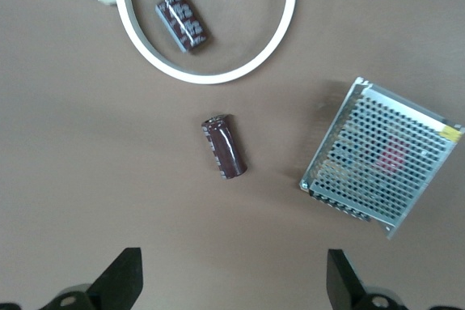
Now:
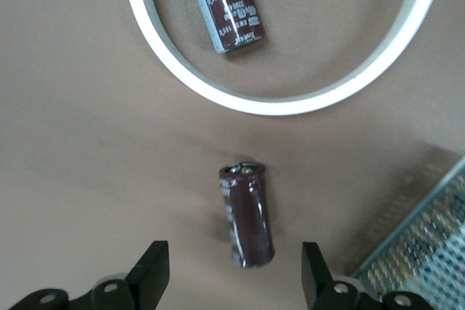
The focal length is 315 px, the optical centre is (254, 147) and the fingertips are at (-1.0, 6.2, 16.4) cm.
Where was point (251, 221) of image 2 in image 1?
[225, 148]
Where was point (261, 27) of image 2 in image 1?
[205, 32]
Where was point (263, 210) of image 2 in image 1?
[232, 141]
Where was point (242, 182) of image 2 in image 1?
[214, 125]
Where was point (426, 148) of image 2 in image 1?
[328, 83]
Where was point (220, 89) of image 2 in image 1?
[192, 73]
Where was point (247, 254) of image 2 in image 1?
[227, 170]
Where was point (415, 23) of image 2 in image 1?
[290, 9]
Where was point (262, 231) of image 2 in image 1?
[233, 154]
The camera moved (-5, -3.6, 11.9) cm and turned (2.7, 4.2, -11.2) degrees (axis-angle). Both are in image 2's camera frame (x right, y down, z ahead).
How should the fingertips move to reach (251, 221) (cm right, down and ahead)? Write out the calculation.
Match in image 1: (225, 148)
Lens distortion: small
Without the rotation = (225, 148) rotated by (-2.7, -4.2, 11.2) degrees = (201, 155)
Parallax in y = 155 − 221 = -66 px
Pixels from centre = 155 − 147 = 8 px
Depth = (focal length × move down − pixels from centre × move ahead) / parallax = (315 × (-3.6) − 8 × 11.9) / (-66) = (-1134 − 95.2) / (-66) = -1229.2 / (-66) = 18.6 cm
Right of the camera = (x − centre x) × depth / focal length = (251 − 254) × 18.6 / 315 = -0.2 cm
Down from the camera = (y − centre y) × depth / focal length = (221 − 147) × 18.6 / 315 = 4.4 cm
From the fingertips = (right, down, depth) − fingertips = (-0.2, 4.4, 18.6) − (-1.0, 6.2, 16.4) = (0.8, -1.8, 2.2) cm
Would the fingertips close on that exact spot? no
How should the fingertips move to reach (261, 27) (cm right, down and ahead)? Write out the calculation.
Match in image 1: (205, 32)
Lens distortion: small
Without the rotation = (205, 32) rotated by (-2.7, -4.2, 11.2) degrees = (204, 38)
Parallax in x = 204 − 261 = -57 px
Pixels from centre = 204 − 254 = -50 px
Depth = (focal length × move right − pixels from centre × move ahead) / parallax = (315 × (-5) − (-50) × 11.9) / (-57) = (-1575 − (-595)) / (-57) = -980 / (-57) = 17.2 cm
Right of the camera = (x − centre x) × depth / focal length = (261 − 254) × 17.2 / 315 = 0.4 cm
Down from the camera = (y − centre y) × depth / focal length = (27 − 147) × 17.2 / 315 = -6.6 cm
From the fingertips = (right, down, depth) − fingertips = (0.4, -6.6, 17.2) − (-1.0, 6.2, 16.4) = (1.4, -12.8, 0.8) cm
Would the fingertips close on that exact spot? no
